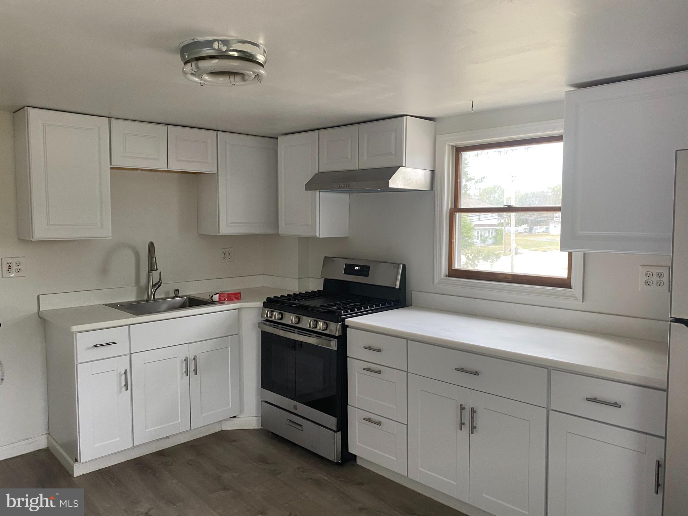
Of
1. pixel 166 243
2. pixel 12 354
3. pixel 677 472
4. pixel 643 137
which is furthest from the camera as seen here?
pixel 166 243

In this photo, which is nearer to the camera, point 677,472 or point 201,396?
point 677,472

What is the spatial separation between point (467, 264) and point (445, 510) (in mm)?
1469

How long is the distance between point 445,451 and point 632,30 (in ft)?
6.74

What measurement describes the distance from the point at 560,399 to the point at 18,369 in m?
3.20

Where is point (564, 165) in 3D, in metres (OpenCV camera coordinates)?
(1.07, -0.45, 2.48)

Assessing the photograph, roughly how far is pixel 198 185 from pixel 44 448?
2125 mm

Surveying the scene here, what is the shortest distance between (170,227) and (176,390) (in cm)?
128

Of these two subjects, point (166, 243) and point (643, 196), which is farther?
point (166, 243)

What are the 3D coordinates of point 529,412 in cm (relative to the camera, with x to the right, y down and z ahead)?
(84, 70, 232)

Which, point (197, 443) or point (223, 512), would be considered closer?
point (223, 512)

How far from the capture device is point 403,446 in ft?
9.41

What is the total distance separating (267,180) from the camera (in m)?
4.15

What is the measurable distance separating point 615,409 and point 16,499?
3047 mm

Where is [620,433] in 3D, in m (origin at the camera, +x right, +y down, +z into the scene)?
(1.11, 0.70, 2.06)

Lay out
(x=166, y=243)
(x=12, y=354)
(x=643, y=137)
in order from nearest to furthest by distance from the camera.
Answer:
(x=643, y=137), (x=12, y=354), (x=166, y=243)

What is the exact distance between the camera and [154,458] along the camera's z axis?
328 cm

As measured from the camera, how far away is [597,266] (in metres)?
2.71

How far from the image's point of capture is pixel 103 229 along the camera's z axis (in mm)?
3268

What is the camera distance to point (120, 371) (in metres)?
3.10

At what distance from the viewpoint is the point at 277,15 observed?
1.63 m

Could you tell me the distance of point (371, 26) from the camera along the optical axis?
1.71 m

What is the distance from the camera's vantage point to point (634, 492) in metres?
2.03
